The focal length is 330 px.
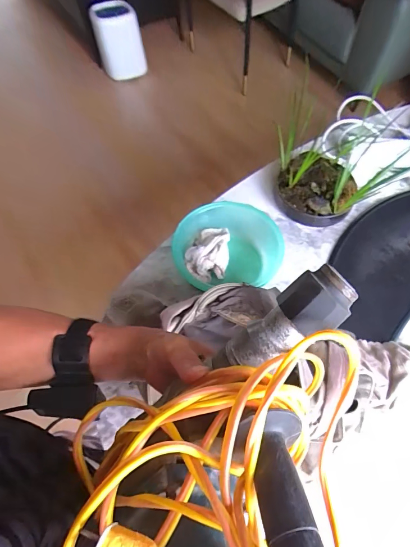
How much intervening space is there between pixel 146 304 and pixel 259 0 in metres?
2.07

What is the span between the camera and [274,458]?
205 mm

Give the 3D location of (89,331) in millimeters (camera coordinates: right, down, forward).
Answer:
(-124, 69, 377)

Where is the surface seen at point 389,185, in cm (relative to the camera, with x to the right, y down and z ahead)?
(47.2, -21.3, 82.3)

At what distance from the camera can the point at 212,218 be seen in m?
0.74

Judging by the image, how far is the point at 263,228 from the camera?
2.345 ft

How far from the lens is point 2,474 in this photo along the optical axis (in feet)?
0.80

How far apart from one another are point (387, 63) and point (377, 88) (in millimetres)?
150

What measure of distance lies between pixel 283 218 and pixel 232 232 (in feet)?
0.45

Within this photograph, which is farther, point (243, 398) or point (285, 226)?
point (285, 226)

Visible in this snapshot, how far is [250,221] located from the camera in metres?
0.72

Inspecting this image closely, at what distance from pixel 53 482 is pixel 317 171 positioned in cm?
75.6

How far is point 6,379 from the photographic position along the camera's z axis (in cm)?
35.9

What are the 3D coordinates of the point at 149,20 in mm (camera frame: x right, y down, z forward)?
(-247, -1243, 1977)

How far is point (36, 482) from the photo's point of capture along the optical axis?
0.26 meters

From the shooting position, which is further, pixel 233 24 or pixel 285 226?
pixel 233 24

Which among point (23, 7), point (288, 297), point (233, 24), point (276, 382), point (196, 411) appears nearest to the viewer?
point (276, 382)

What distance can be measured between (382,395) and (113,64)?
2.30 m

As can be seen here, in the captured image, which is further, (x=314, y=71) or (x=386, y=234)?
(x=314, y=71)

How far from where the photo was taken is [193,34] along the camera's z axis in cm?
198.0

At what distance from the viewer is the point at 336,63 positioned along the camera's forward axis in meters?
2.11

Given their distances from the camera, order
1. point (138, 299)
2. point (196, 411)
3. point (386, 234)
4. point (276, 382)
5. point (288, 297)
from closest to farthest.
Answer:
1. point (276, 382)
2. point (196, 411)
3. point (288, 297)
4. point (138, 299)
5. point (386, 234)

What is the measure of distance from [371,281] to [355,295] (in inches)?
19.21
